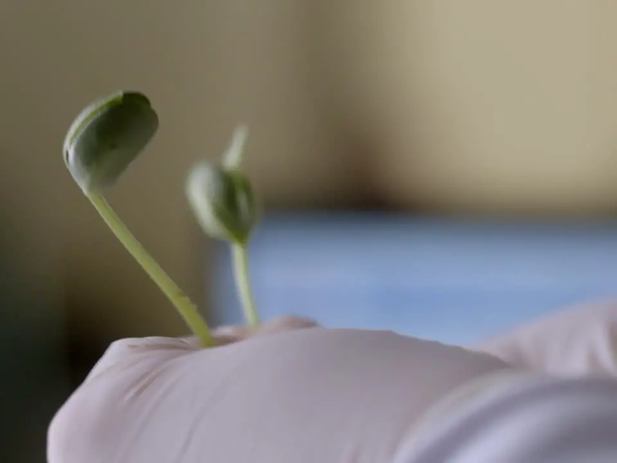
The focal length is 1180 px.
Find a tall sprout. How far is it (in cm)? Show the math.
Location: (103, 170)
Endpoints: (93, 104), (204, 346)
Size in pixels = sqrt((204 - 93)**2 + (346 - 104)**2) = 266 px
Physical size ~ 4.8 cm
Depth = focal length * physical size / size in pixels = 1180 * 4.8 / 266 = 21.3 cm
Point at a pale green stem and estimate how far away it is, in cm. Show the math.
Location: (155, 270)
Endpoints: (90, 193), (212, 344)
Size in pixels = sqrt((212 - 90)**2 + (344 - 193)**2) = 194 px
Physical size ~ 3.8 cm
Depth = focal length * physical size / size in pixels = 1180 * 3.8 / 194 = 23.1 cm
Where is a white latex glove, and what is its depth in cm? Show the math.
Location: (259, 396)
Endpoints: (52, 422), (509, 366)
Size in pixels = sqrt((509 - 52)**2 + (422 - 366)**2) = 460 px
Physical size ~ 8.5 cm
Depth = focal length * physical size / size in pixels = 1180 * 8.5 / 460 = 21.8 cm
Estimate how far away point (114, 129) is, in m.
0.21
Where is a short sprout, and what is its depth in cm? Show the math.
Location: (227, 211)
Endpoints: (235, 130), (250, 325)
Size in pixels = sqrt((250 - 235)**2 + (325 - 130)**2) = 196 px
Physical size ~ 4.4 cm
Depth = focal length * physical size / size in pixels = 1180 * 4.4 / 196 = 26.5 cm
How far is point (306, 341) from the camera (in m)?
0.22
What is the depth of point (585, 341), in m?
0.32
